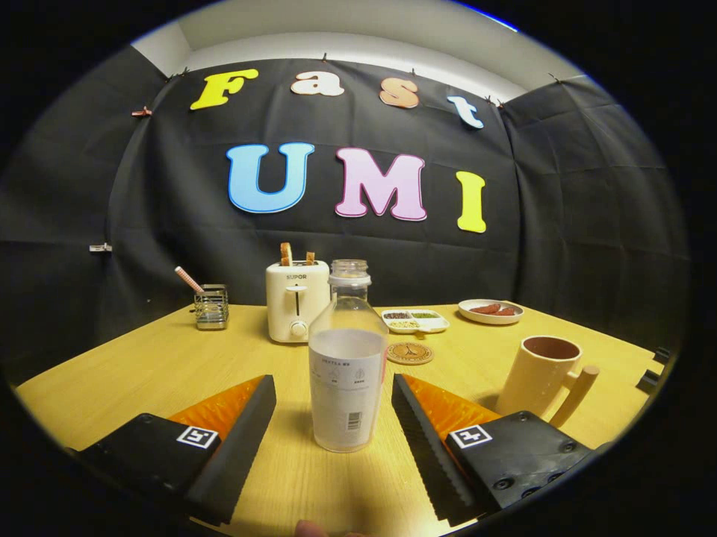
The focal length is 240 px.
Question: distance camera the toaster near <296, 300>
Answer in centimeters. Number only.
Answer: 41.4

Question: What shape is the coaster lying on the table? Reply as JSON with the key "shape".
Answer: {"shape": "round"}

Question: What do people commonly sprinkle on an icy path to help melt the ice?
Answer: Salt

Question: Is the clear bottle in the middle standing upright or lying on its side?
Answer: Standing upright

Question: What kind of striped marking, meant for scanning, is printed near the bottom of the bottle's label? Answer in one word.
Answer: Barcode

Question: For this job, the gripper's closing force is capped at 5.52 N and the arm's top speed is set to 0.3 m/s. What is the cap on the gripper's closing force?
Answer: The gripper's closing force is capped at 5.52 N.

